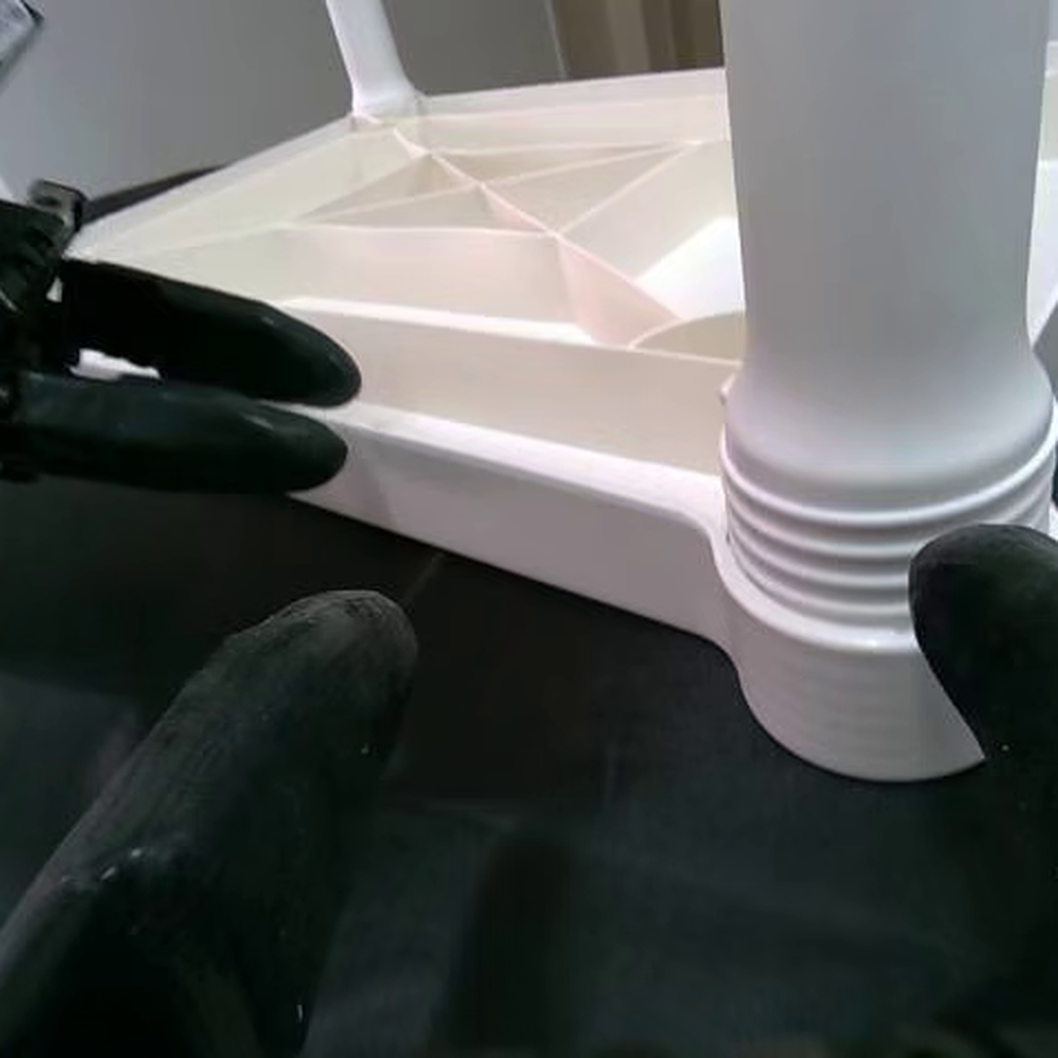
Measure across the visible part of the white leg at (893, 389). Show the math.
True size: about 4.2 cm
Opposite edges: (731, 388), (1049, 390)
Size in the image = sqrt((1049 - 731)^2 + (390 - 388)^2) = 318 px
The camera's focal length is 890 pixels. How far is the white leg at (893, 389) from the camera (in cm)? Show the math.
Distance from the camera = focal length * true size / size in the image = 890 * 4.2 / 318 = 11.8 cm
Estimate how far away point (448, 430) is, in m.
0.197
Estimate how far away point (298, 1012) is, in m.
0.067
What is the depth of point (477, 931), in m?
0.142
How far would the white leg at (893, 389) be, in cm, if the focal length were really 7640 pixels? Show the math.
Distance from the camera = focal length * true size / size in the image = 7640 * 4.2 / 318 = 100.9 cm
